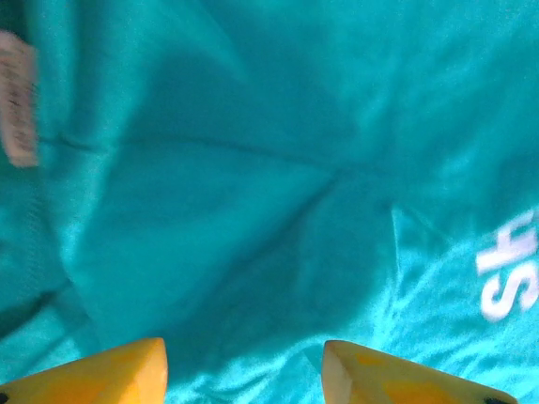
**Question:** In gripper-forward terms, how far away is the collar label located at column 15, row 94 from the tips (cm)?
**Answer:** Estimated 6.3 cm.

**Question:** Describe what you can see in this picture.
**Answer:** A wrinkled piece of fabric, which looks like a garment, fills the whole view. A small blurry tag sits near the left edge and some printed lettering shows at the right. Two gripper fingers reach in from the bottom.

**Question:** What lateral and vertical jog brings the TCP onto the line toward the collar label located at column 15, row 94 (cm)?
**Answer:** The move is 8.0 cm to the left and 5.6 cm up.

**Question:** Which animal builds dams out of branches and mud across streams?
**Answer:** Beavers build dams out of branches and mud.

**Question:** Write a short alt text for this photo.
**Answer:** Close-up of creased cloth seen from above a robot gripper's two fingers.

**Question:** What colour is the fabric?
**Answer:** Teal, or blue-green

